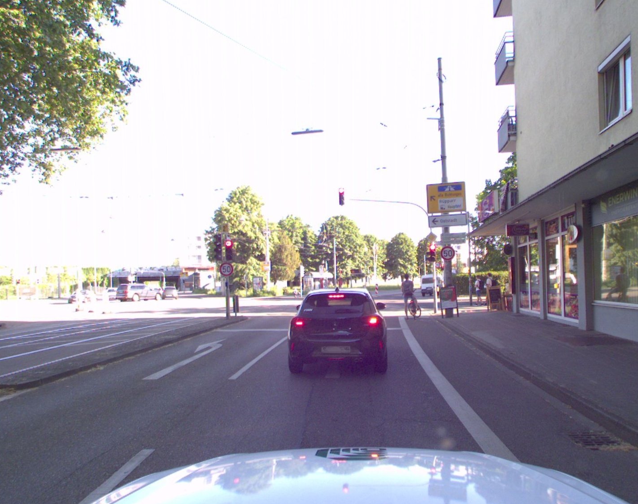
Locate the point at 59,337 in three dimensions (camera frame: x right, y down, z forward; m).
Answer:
(-8.12, 2.70, 14.07)

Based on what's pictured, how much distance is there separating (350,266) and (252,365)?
230 feet

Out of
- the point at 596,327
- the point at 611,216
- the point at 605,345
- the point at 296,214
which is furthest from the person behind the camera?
the point at 296,214

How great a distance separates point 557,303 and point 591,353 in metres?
5.54

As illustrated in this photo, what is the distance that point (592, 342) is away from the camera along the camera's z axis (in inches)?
325

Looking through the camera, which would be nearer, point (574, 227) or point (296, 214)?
point (574, 227)

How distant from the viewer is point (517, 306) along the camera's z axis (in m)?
16.1

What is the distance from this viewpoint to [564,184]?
8497 mm

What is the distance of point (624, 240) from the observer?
9767mm

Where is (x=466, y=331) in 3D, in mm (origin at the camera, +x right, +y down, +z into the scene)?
(4100, 2169, 11546)

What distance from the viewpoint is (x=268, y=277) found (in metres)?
56.6

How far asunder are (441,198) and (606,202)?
8209mm

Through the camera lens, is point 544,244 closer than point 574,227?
No

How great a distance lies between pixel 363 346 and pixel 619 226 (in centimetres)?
739

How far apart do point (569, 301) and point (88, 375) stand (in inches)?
453

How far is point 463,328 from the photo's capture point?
12.3m

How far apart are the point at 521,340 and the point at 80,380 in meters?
8.48

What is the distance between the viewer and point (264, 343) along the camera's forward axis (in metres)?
11.1

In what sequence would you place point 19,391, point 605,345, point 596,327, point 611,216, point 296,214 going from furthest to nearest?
1. point 296,214
2. point 596,327
3. point 611,216
4. point 605,345
5. point 19,391

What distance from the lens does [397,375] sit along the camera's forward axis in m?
6.89

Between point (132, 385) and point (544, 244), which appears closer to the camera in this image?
point (132, 385)

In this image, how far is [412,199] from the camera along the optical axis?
692 inches

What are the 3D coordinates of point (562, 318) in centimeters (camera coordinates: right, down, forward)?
(696, 186, 1179)
